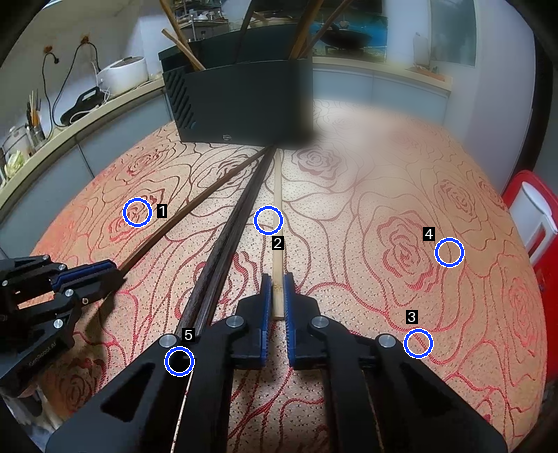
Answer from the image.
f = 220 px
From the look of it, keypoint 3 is nine centimetres from the camera.
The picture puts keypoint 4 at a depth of thirteen centimetres.
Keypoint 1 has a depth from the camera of nineteen centimetres.
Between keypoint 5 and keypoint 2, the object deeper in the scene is keypoint 2.
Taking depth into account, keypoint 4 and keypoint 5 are nineteen centimetres apart.
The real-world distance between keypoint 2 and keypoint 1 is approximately fourteen centimetres.
